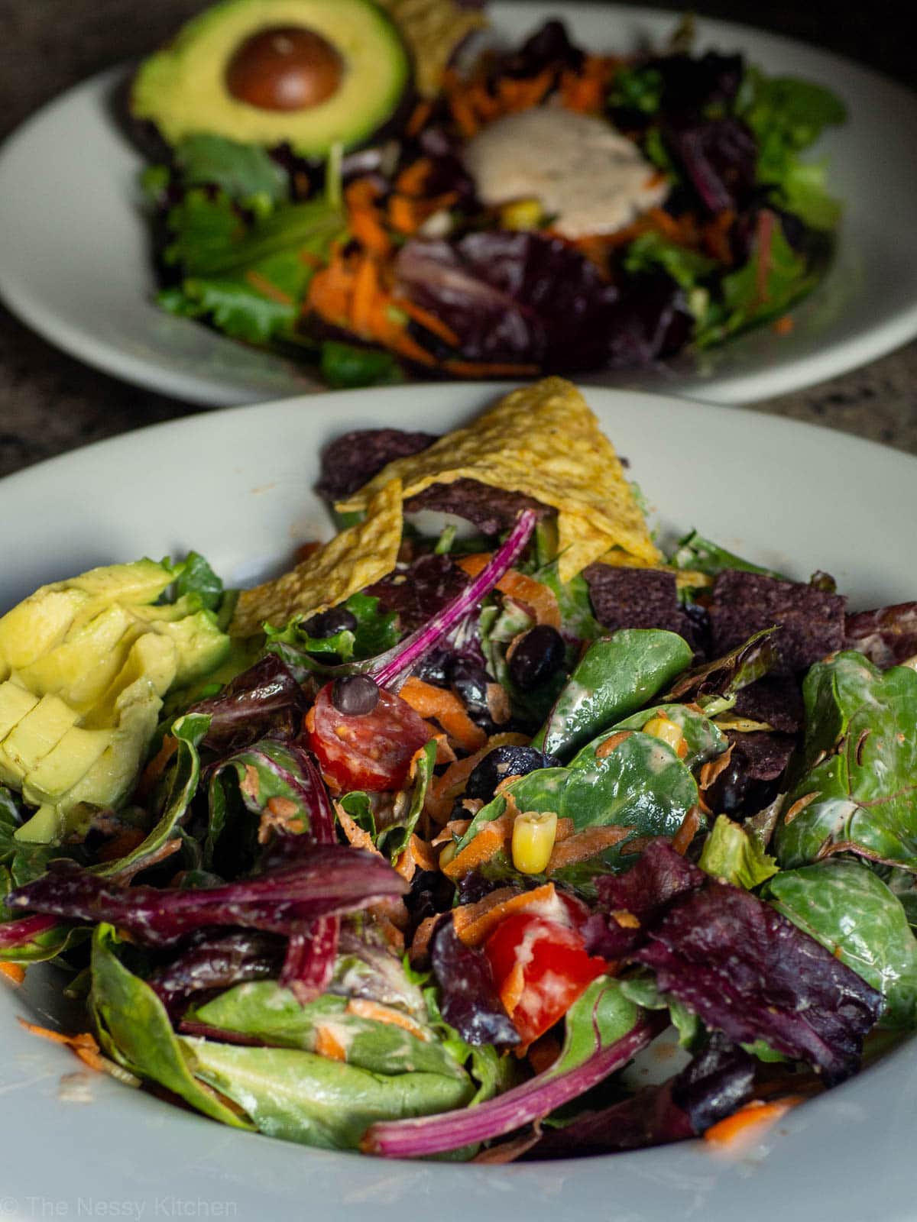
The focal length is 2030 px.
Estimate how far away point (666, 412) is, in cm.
51.4
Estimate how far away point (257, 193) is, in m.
0.660
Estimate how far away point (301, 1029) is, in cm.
36.2
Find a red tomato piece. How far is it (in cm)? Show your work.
Location: (539, 971)
Edge pixels: (529, 913), (547, 1029)
Size in the image = sqrt((547 - 529)^2 + (1029 - 913)^2) = 117 px
True size ≈ 2.2 cm
Depth = focal length * true size / size in the image = 2030 * 2.2 / 117 = 38.2 cm
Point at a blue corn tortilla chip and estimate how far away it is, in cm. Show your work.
Location: (477, 504)
Edge pixels: (405, 501), (552, 512)
Size in the image = sqrt((552 - 405)^2 + (512 - 501)^2) = 147 px
True size ≈ 3.5 cm
Depth = focal length * true size / size in the image = 2030 * 3.5 / 147 = 48.3 cm
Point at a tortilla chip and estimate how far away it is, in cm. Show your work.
Location: (538, 468)
Edge pixels: (389, 463), (639, 507)
Size in the image = sqrt((639 - 389)^2 + (507 - 463)^2) = 254 px
True size ≈ 6.0 cm
Depth = focal length * true size / size in the image = 2030 * 6.0 / 254 = 48.0 cm
